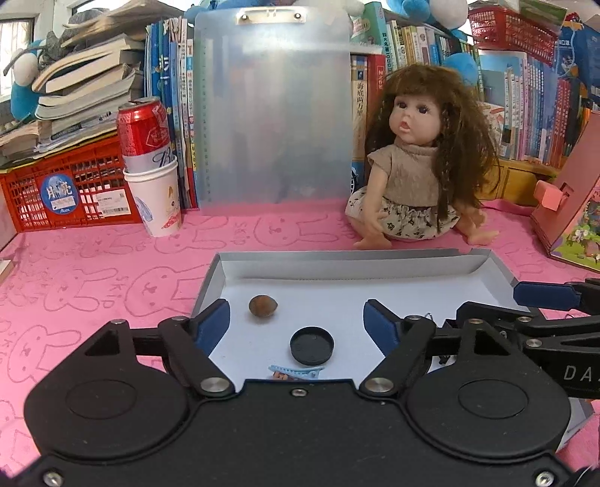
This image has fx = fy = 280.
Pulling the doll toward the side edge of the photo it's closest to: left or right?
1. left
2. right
2. right
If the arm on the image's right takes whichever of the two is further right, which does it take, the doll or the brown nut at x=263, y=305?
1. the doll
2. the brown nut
1. the doll
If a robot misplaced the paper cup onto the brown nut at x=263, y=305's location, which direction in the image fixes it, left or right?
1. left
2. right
1. left
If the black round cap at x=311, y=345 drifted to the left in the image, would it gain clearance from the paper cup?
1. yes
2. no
2. no
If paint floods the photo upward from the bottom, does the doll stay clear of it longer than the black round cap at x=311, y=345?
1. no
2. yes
2. yes
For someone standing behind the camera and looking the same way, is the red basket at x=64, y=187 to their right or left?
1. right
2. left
2. left
